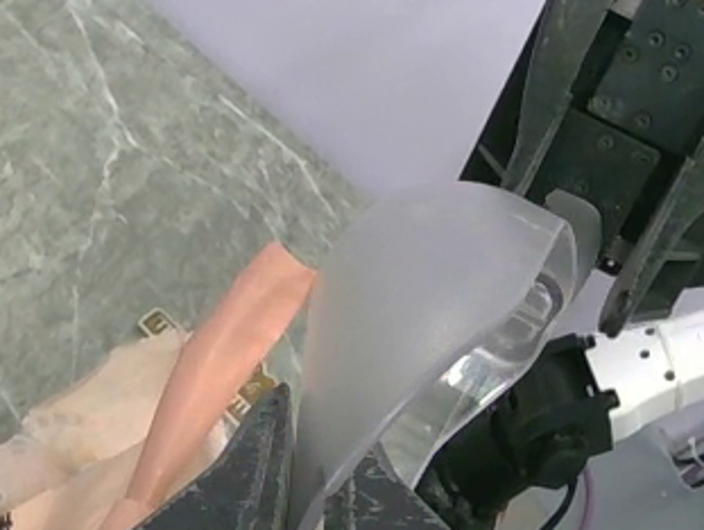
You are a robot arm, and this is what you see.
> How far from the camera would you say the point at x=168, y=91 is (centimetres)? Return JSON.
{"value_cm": 78.4}
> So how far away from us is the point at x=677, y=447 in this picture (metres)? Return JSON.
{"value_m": 0.930}
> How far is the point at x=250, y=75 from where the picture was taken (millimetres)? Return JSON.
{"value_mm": 893}
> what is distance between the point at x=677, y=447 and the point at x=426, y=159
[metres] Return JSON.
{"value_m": 0.407}
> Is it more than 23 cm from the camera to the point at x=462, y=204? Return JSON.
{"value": false}
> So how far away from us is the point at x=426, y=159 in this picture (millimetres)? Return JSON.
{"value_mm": 880}
